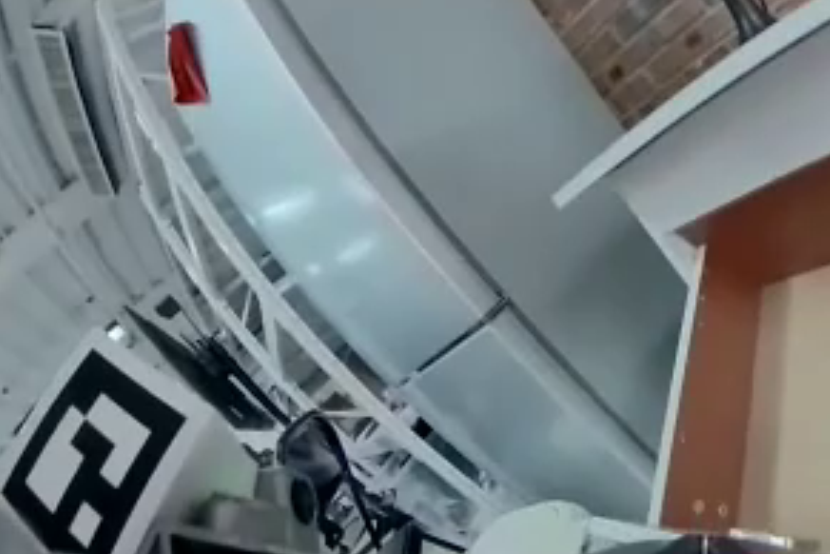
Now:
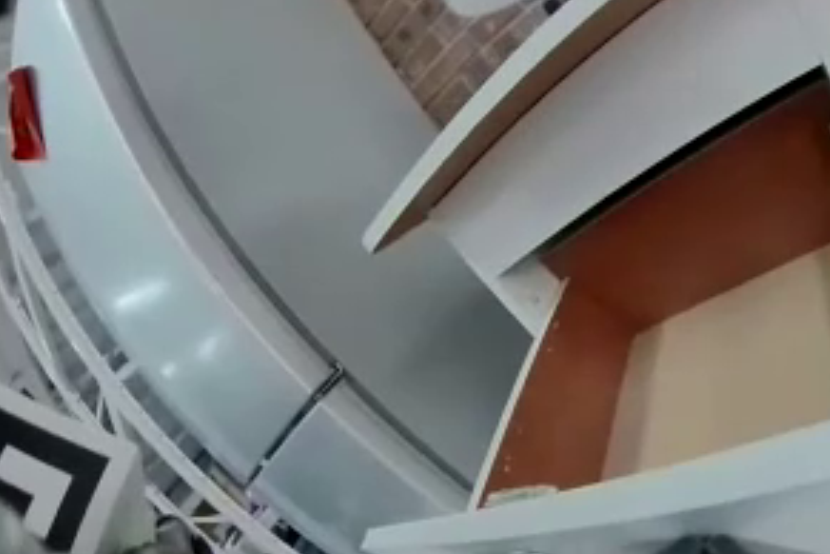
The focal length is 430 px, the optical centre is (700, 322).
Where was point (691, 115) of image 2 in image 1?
out of view
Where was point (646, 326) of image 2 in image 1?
[784, 277]
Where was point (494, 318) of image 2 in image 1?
[648, 255]
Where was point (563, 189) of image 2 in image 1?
[739, 167]
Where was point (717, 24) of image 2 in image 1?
out of view
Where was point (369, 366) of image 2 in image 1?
[529, 296]
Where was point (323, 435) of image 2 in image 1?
[485, 353]
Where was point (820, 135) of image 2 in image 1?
out of view
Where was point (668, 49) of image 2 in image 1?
out of view
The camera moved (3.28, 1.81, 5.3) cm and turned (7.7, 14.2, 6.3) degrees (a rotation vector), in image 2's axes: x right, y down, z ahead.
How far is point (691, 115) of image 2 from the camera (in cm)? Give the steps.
Same point in image 1: out of view, so can't triangulate
Estimated depth ≈ 25.0 cm
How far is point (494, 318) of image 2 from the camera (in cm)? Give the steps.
Same point in image 1: (648, 255)
Lens distortion: too large to triangulate
Estimated depth ≈ 71.2 cm
